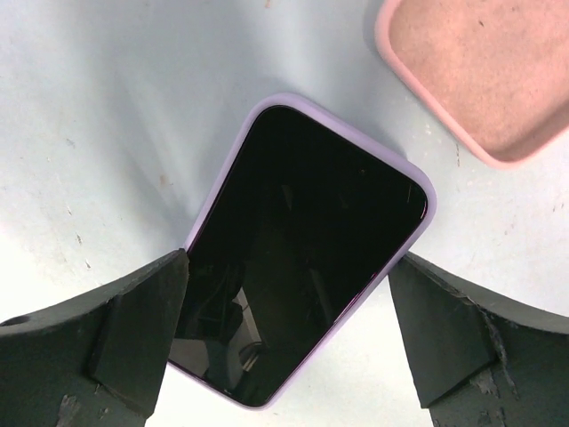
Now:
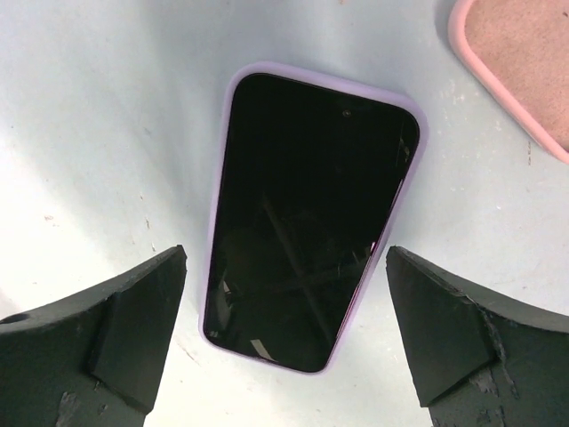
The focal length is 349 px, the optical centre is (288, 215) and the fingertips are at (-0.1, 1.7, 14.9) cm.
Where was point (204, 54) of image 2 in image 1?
[126, 59]
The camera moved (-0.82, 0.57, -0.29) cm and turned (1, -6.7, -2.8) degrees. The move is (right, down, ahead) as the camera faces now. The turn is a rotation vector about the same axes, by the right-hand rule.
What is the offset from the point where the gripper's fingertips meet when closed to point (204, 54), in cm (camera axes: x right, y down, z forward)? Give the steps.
Same point in image 1: (126, 59)
Lens distortion: small
Without the rotation = (126, 59) rotated by (-1, 6.7, 2.8) degrees = (181, 67)
Disparity in x = 181 − 204 = -23 px
Pixels from centre = 181 − 288 = -107 px
Depth = (focal length × move right − pixels from centre × move ahead) ÷ disparity = (349 × (-0.82) − (-107) × (-0.29)) ÷ (-23) = (-286.18 − 31.03) ÷ (-23) = -317.21 ÷ (-23) = 13.8 cm
Right of the camera = (x − centre x) × depth ÷ focal length = (204 − 288) × 13.8 ÷ 349 = -3.3 cm
Down from the camera = (y − centre y) × depth ÷ focal length = (54 − 215) × 13.8 ÷ 349 = -6.4 cm
From the fingertips = (right, down, depth) − fingertips = (-3.3, -6.4, 13.8) − (-0.1, 1.7, 14.9) = (-3.2, -8.1, -1.1) cm
Between the fingers? no
